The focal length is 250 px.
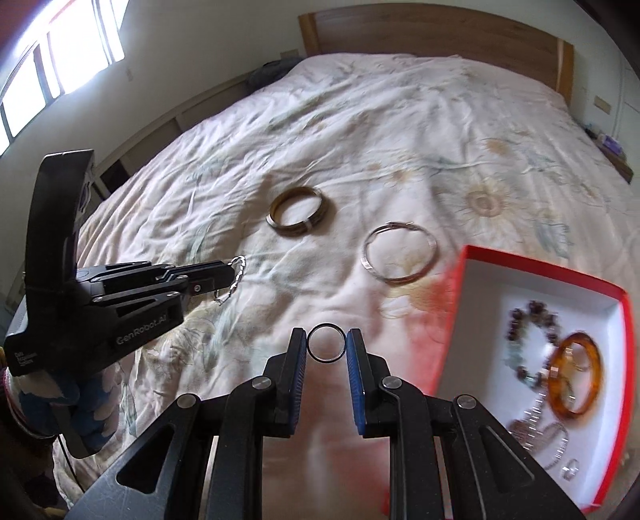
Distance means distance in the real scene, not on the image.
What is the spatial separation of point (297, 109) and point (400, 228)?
0.513 metres

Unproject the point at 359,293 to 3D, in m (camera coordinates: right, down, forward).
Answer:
(0.029, 0.018, 0.212)

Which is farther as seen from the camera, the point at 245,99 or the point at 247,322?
the point at 245,99

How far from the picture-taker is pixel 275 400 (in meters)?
0.074

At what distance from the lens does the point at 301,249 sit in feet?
0.839

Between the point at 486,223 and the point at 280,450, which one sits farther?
the point at 486,223

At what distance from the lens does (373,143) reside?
0.365m

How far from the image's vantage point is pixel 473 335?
0.168 metres

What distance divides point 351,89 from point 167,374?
0.880m

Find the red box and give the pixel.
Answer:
(452, 303)

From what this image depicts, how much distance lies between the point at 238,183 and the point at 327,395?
32.0 centimetres

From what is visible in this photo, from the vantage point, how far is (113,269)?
0.138 metres

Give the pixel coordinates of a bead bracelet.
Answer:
[525, 318]

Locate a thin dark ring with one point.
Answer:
[326, 343]

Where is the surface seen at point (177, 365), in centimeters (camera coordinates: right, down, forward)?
(-14.5, 9.1, 19.8)

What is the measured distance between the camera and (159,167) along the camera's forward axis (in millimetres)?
537

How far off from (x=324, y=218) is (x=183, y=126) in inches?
61.81

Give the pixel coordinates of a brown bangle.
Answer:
(298, 213)

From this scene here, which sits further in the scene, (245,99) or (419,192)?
(245,99)

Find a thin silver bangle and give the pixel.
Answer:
(397, 254)

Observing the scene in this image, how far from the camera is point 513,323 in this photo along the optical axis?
160 mm

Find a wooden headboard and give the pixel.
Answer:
[432, 34]

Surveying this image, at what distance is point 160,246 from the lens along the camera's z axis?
29.9 cm
